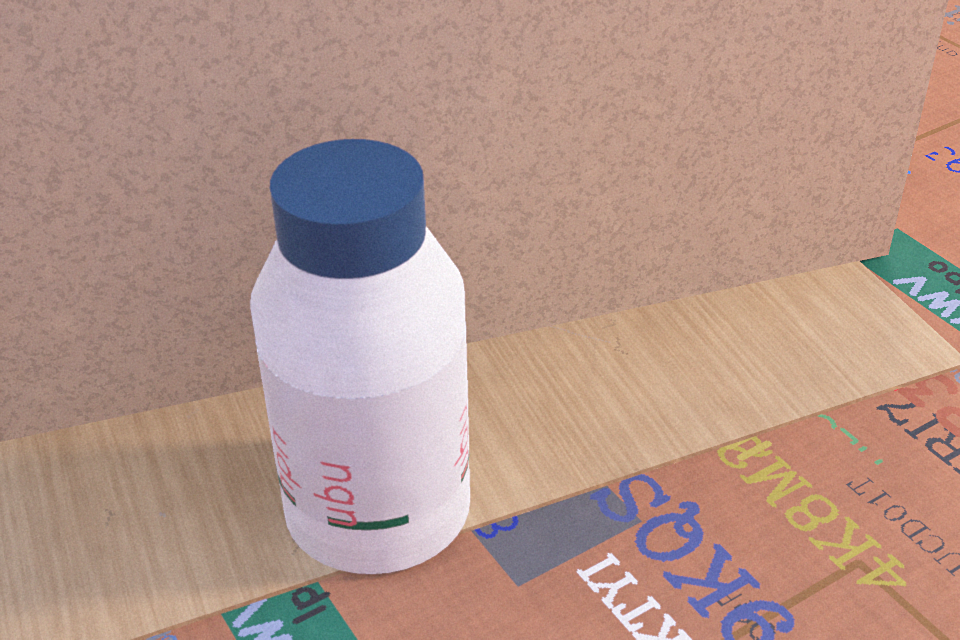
The range from the camera to the bottle at (363, 360) is 252mm.
The point at (410, 332) appears at a camera distance of 254mm.
Straight-line distance, the bottle at (363, 360) to the point at (202, 313): 84mm.
The point at (303, 516) lies at roughly 289mm from the camera.
The point at (381, 266) and the point at (867, 590) differ in depth, and the closer of them is the point at (381, 266).
The straight-line distance between the point at (867, 590) and the point at (303, 516) is 128mm.
Judging by eye, the point at (723, 48) is 319mm from the camera.
